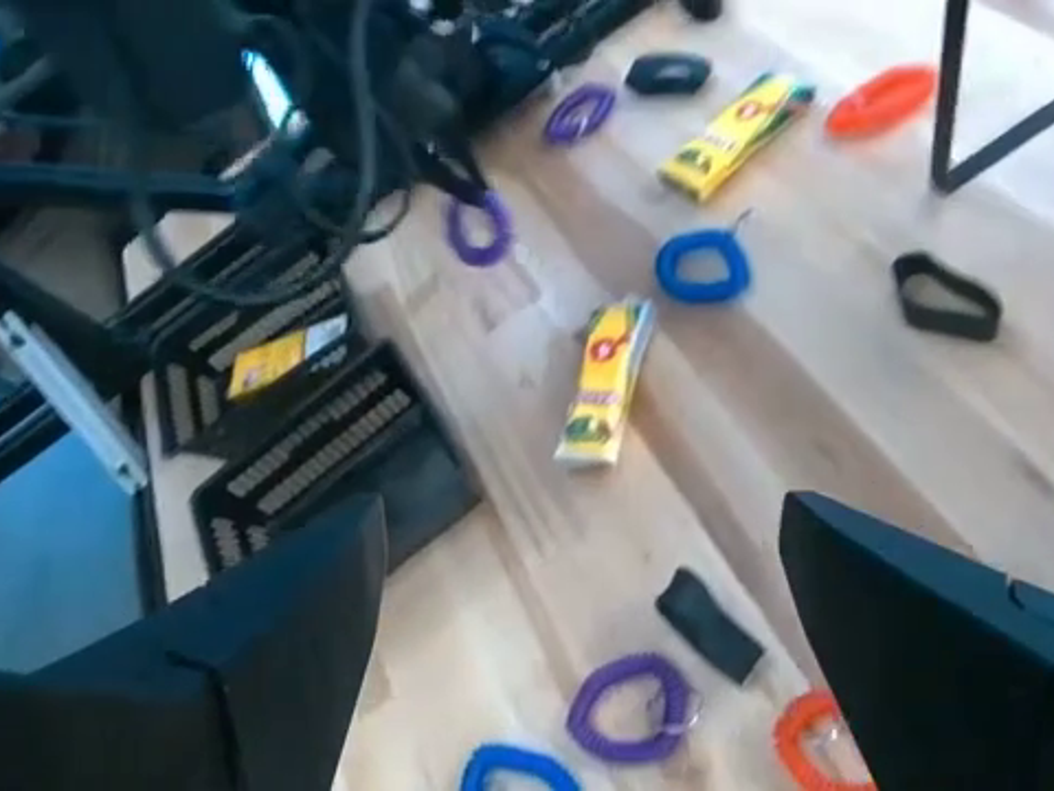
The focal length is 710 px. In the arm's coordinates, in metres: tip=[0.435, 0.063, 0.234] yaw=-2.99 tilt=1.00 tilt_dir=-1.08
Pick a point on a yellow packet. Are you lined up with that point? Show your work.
Yellow packet: at (620, 326)
Where the gripper would land if lowered vertically: (826, 713)
Error right in the picture ≈ -0.063 m
Error up in the picture ≈ 0.197 m
Picture right, in the arm's axes = (cos(yaw), sin(yaw)) = (cos(-2.99), sin(-2.99)) = (-0.989, -0.151)
Picture up, in the arm's axes = (-sin(yaw), cos(yaw)) = (0.151, -0.989)
Move = error right × picture right + error up × picture up = -0.063 × (-0.989, -0.151) + 0.197 × (0.151, -0.989) = (0.092, -0.185) m
Goal = tip + move = (0.435, 0.063) + (0.092, -0.185) = (0.527, -0.122) m
Distance to move = √(0.092² + (-0.185)²) = 0.207 m
Lined up (within 0.02 m)? 0.207 ≥ 0.02, so no
